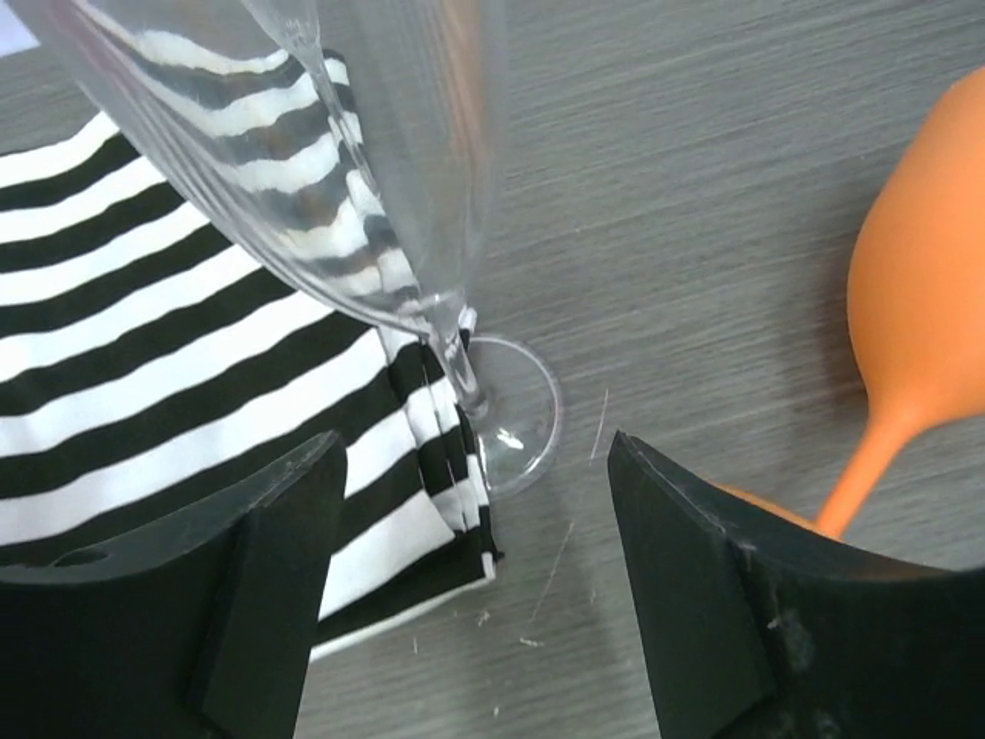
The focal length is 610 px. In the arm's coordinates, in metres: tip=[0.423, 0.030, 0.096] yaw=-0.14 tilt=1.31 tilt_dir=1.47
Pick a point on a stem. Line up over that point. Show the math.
Stem: at (473, 399)
Going straight down, the gripper lands at: (509, 517)
Gap right in the image ≈ -0.010 m
Gap up in the image ≈ 0.038 m
Image right, in the arm's axes = (cos(yaw), sin(yaw)) = (cos(-0.14), sin(-0.14)) = (0.990, -0.140)
Image up, in the arm's axes = (-sin(yaw), cos(yaw)) = (0.140, 0.990)
Move = gap right * image right + gap up * image up = -0.010 * (0.990, -0.140) + 0.038 * (0.140, 0.990) = (-0.005, 0.039) m
New position = tip + move = (0.423, 0.030) + (-0.005, 0.039) = (0.418, 0.069) m
Length of the move = sqrt((-0.005)^2 + 0.039^2) = 0.039 m
Lined up before the move (within 0.02 m)? 0.039 >= 0.02, so no
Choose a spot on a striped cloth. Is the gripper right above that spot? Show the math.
Striped cloth: at (165, 368)
Going straight down, the gripper lands at: (509, 517)
Gap right in the image ≈ -0.145 m
Gap up in the image ≈ 0.064 m
Image right, in the arm's axes = (cos(yaw), sin(yaw)) = (cos(-0.14), sin(-0.14)) = (0.990, -0.140)
Image up, in the arm's axes = (-sin(yaw), cos(yaw)) = (0.140, 0.990)
Move = gap right * image right + gap up * image up = -0.145 * (0.990, -0.140) + 0.064 * (0.140, 0.990) = (-0.135, 0.084) m
New position = tip + move = (0.423, 0.030) + (-0.135, 0.084) = (0.288, 0.114) m
Length of the move = sqrt((-0.135)^2 + 0.084^2) = 0.159 m
Lined up (within 0.02 m)? 0.159 >= 0.02, so no
